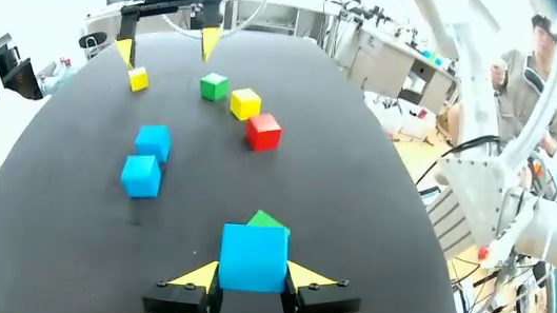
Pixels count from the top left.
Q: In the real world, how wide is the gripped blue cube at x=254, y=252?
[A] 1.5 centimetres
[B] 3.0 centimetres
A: [B]
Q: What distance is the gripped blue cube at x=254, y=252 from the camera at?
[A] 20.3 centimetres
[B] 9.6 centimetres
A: [B]
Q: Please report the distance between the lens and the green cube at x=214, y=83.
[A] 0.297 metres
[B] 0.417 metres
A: [A]
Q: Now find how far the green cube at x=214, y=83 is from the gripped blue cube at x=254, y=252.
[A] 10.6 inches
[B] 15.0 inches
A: [A]
